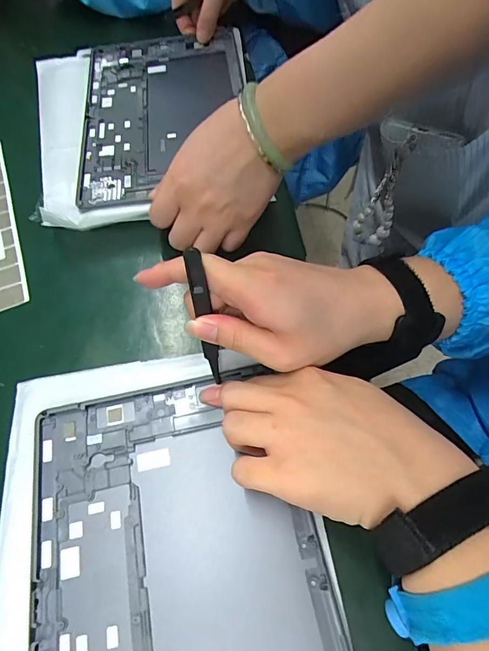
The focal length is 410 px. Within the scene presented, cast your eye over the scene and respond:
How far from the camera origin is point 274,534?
250mm

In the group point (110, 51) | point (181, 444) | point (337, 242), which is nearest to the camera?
point (181, 444)

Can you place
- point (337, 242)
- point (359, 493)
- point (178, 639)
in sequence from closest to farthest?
point (359, 493) → point (178, 639) → point (337, 242)

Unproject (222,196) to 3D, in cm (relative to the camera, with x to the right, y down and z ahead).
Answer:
(-1.6, -9.4, 29.6)

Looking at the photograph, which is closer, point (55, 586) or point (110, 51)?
point (55, 586)

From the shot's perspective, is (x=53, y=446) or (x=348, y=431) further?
(x=53, y=446)

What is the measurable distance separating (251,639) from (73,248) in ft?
1.07

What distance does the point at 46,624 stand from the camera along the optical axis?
0.23 meters

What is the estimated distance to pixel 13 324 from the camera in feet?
1.06

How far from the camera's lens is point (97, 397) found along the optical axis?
0.29 metres

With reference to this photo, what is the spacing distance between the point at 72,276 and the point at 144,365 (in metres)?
0.12

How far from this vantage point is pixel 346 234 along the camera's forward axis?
654 millimetres

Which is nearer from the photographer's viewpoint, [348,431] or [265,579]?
[348,431]

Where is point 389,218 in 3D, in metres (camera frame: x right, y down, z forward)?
(0.150, -0.110, 0.418)

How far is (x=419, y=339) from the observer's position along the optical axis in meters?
0.27

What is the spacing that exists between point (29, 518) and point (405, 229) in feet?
1.55

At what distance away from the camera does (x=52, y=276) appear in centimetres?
35.3

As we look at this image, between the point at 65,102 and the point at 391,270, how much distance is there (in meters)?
0.39

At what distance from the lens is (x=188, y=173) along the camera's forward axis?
0.29 m

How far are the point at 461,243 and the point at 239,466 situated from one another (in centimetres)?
21.9

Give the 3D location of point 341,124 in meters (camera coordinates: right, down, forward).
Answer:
(0.065, -0.134, 0.270)

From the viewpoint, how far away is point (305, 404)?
219mm

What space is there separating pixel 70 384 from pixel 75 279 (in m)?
0.10
